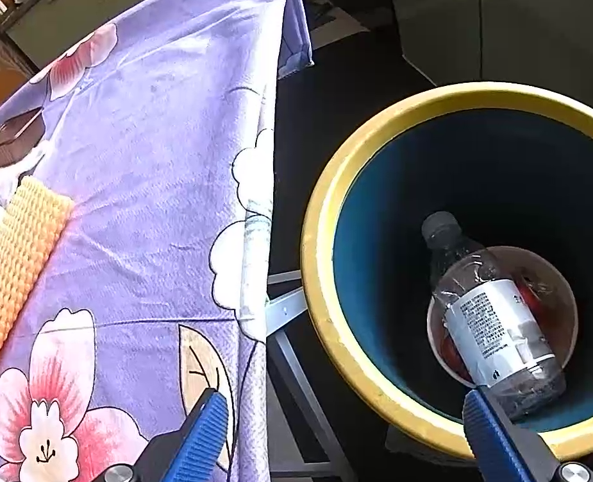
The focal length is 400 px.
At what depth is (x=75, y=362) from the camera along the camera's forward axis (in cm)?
18.2

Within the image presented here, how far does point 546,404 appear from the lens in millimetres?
210

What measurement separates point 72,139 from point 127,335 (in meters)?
0.217

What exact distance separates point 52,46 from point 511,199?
1954mm

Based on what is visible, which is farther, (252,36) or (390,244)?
(390,244)

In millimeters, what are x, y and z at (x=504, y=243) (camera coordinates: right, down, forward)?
(184, -2, 319)

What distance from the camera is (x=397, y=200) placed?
28.4cm

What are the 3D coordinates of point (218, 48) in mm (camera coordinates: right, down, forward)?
(-61, -147, 272)

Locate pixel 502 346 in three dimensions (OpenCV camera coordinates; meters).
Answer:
(0.134, 0.067, 0.226)

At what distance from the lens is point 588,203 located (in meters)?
0.228

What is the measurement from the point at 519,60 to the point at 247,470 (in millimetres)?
775

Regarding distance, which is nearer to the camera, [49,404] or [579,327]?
[49,404]

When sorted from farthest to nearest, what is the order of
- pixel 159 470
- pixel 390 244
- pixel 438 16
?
1. pixel 438 16
2. pixel 390 244
3. pixel 159 470

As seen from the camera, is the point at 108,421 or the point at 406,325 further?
the point at 406,325

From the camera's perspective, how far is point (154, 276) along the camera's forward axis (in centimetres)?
18.6

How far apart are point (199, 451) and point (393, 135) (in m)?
0.219

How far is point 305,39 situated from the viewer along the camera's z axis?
466mm

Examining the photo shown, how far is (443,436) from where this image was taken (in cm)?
14.6

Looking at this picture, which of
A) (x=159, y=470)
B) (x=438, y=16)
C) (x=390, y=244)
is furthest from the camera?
(x=438, y=16)

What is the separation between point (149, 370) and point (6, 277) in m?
0.140

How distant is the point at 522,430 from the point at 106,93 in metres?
0.380

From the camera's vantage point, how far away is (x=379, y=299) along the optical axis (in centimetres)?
28.5

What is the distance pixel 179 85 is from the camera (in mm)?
267
